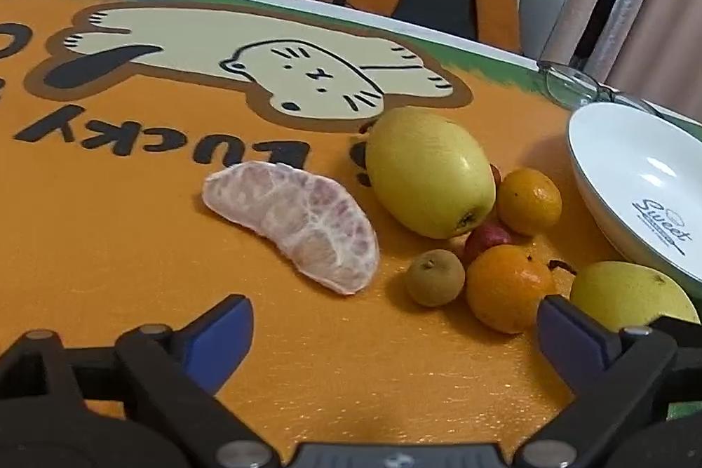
Could you estimate how far the small brown round fruit at (435, 278) is from the camera? Answer in a sentence.
From where the picture was taken, the small brown round fruit at (435, 278) is about 0.234 m away.
Quick check: width of the small brown round fruit at (435, 278)? Answer in a sentence.
The estimated width of the small brown round fruit at (435, 278) is 0.028 m.
